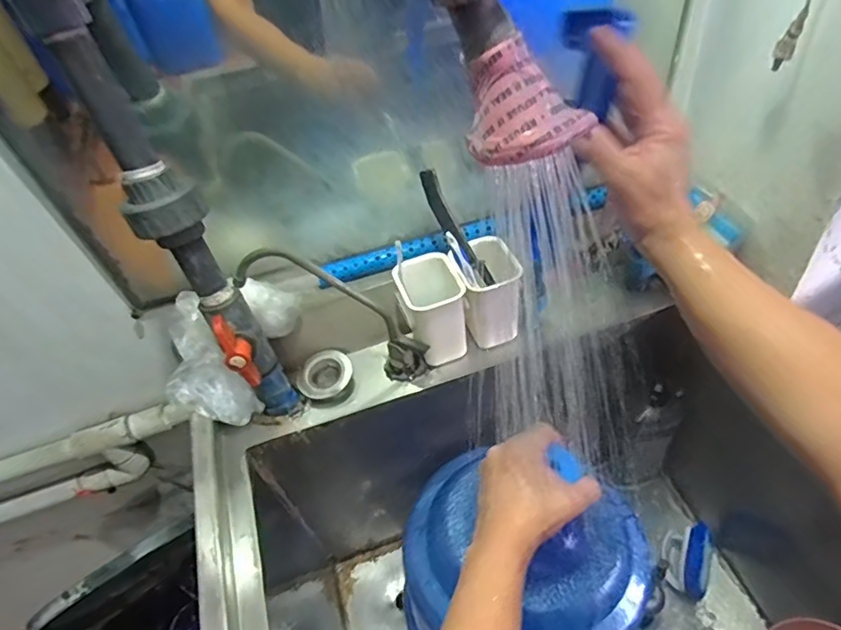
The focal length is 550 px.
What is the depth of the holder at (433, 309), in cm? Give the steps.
Endpoints: (422, 255), (452, 362)
Real size ~ 13.6 cm
Size in pixels = sqrt((452 - 422)**2 + (362 - 255)**2) = 111 px
Distance = focal length * real size / size in pixels = 550 * 13.6 / 111 = 67.4 cm
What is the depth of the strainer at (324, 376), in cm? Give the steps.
Endpoints: (296, 377), (353, 377)
Real size ~ 7.3 cm
Size in pixels = 353 - 296 = 57 px
Distance = focal length * real size / size in pixels = 550 * 7.3 / 57 = 70.4 cm
